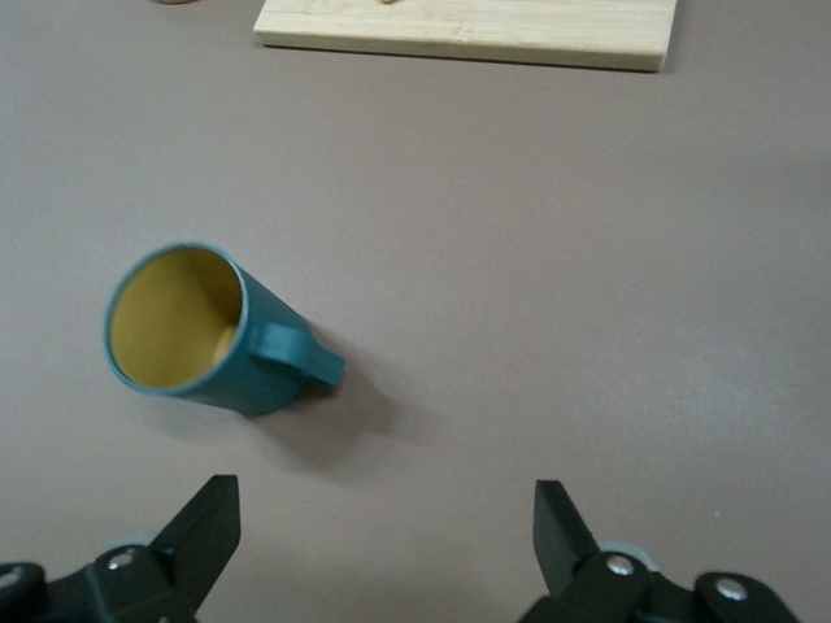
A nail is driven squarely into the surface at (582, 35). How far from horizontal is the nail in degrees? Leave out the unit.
88
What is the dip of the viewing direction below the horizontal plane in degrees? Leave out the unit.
67
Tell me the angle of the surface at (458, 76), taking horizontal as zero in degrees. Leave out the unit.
0
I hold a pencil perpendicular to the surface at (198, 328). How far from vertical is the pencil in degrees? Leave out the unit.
86
